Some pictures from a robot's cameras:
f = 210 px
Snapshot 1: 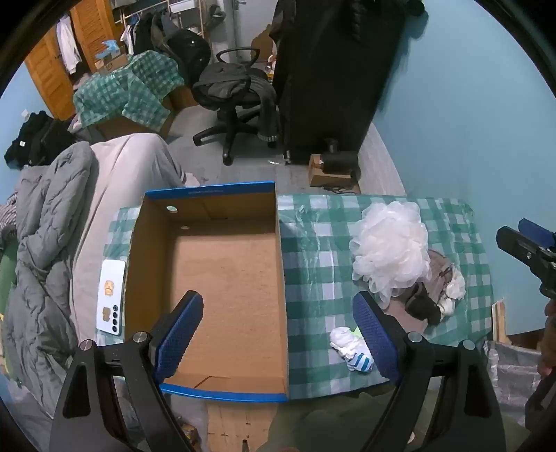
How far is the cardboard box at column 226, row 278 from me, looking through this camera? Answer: 36.6 centimetres
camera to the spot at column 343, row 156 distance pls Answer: 114.9 centimetres
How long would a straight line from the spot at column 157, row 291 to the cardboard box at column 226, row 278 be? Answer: 13.1 centimetres
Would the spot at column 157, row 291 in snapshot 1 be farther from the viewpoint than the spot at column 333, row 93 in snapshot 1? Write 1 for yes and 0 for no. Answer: 0
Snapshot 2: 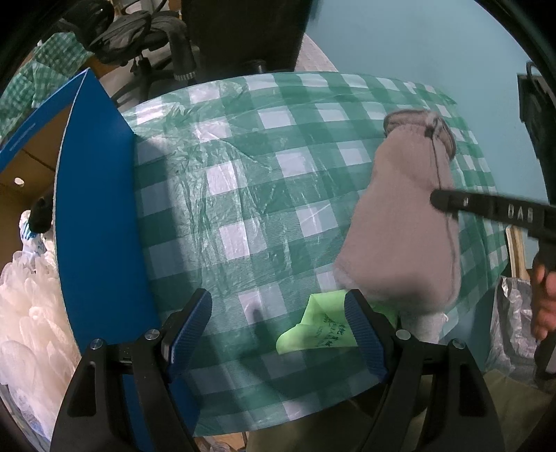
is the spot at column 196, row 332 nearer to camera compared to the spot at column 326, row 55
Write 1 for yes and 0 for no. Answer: 1
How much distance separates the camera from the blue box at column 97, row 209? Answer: 10.6 centimetres
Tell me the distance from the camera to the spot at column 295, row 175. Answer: 19.9 centimetres
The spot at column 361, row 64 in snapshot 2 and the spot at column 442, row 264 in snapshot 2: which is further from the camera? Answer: the spot at column 361, row 64 in snapshot 2
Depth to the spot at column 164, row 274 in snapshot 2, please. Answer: 16.9 centimetres
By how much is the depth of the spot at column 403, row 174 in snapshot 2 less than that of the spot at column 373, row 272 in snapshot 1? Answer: 13.6 centimetres
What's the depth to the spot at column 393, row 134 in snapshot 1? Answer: 81.2 centimetres
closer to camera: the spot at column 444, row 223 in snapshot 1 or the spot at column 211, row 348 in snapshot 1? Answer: the spot at column 211, row 348 in snapshot 1
